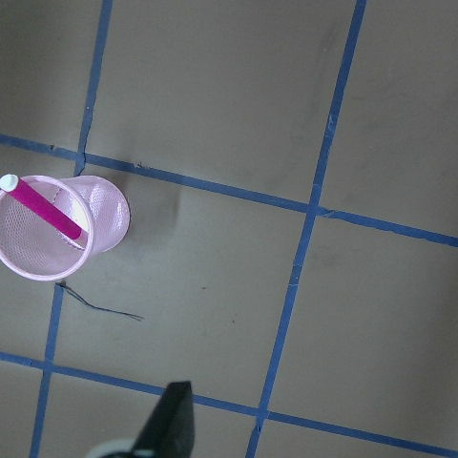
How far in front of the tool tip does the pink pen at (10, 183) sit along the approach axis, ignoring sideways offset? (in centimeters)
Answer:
19 centimeters
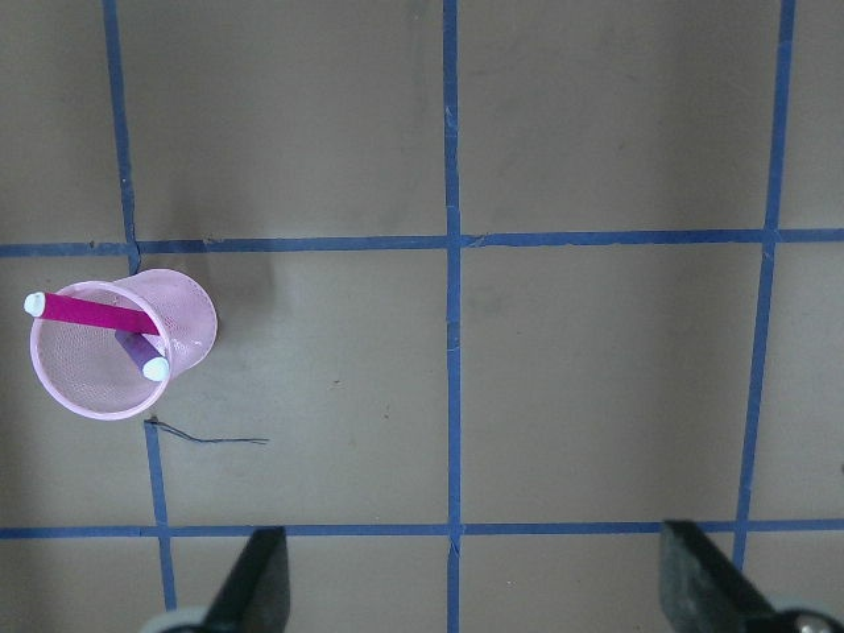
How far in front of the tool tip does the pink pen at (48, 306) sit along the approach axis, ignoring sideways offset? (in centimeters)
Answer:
20 centimeters
